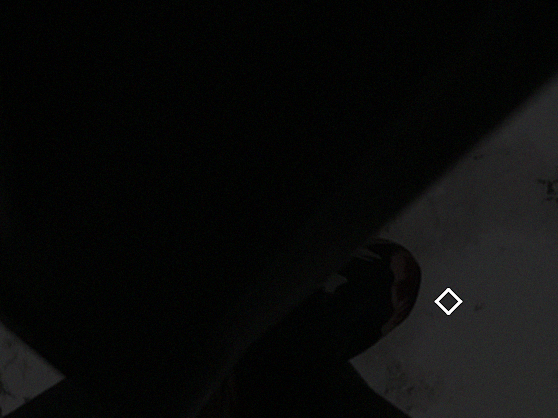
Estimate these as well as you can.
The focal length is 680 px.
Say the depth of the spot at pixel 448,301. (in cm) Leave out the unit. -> 15.4
